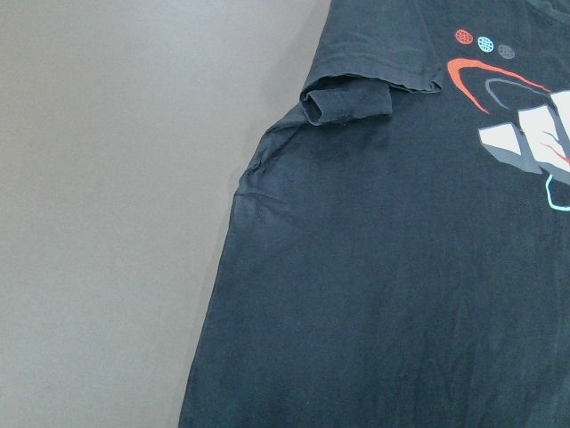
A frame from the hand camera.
1. How far is the spot at (115, 276) located from the spot at (200, 284)? Use centimeters. Answer in JSON.
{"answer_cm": 5.5}
2. For this image, determine the depth of the spot at (115, 276). Use centimeters. Answer in JSON.
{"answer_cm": 26.9}
3. Depth to the spot at (109, 62), please. Use centimeters. Answer in JSON.
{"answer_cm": 32.1}
4. Which object lies further away from the lens, the spot at (138, 381) or the spot at (375, 328)? Answer in JSON.
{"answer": "spot at (375, 328)"}
